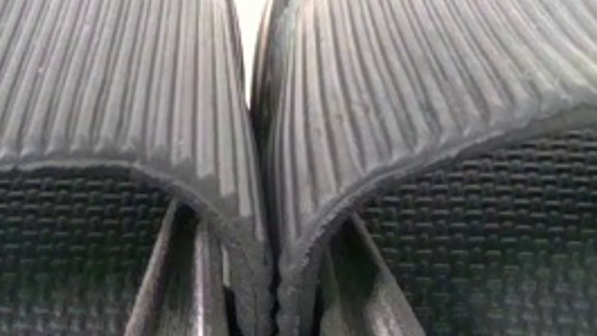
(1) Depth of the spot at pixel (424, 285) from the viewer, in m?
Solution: 0.118
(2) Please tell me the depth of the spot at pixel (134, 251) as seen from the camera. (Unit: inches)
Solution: 4.6
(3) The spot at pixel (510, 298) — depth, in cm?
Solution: 12.0
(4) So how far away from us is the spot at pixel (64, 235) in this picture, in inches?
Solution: 4.6
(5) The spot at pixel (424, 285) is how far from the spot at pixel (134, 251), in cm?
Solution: 4.7
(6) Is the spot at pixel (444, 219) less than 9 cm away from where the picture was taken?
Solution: No.
